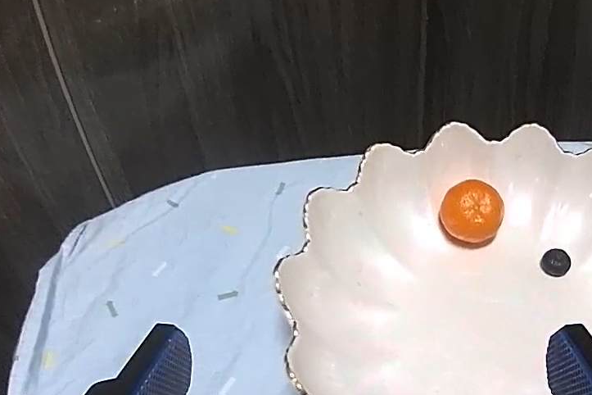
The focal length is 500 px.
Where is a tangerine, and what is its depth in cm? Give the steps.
Position in the image: (471, 213)
Endpoints: (460, 245), (482, 181)
Size in the image = sqrt((482 - 460)**2 + (245 - 181)**2) = 68 px
Physical size ~ 4.9 cm
Distance from the camera = focal length * physical size / size in the image = 500 * 4.9 / 68 = 36.0 cm
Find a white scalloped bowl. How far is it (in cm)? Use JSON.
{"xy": [457, 374], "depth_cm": 29.4}
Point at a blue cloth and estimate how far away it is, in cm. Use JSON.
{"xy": [146, 292], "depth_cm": 34.4}
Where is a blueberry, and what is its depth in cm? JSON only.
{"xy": [555, 262], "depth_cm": 34.2}
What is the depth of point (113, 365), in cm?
29.6
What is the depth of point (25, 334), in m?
0.308
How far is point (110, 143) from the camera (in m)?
0.428
